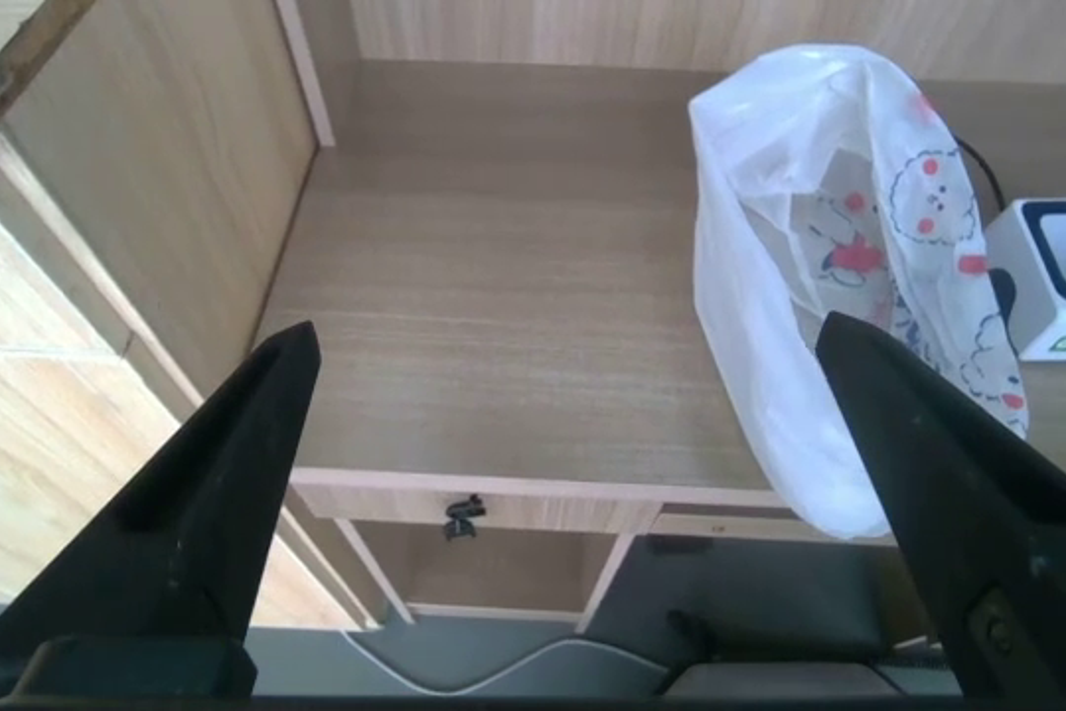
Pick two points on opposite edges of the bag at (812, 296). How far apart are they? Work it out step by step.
True size: about 19.2 cm
Edge pixels: (703, 325), (984, 252)
Size in the image = sqrt((984 - 703)^2 + (325 - 252)^2) = 290 px
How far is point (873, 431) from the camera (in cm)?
11.1
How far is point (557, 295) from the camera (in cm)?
49.9
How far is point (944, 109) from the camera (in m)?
0.623
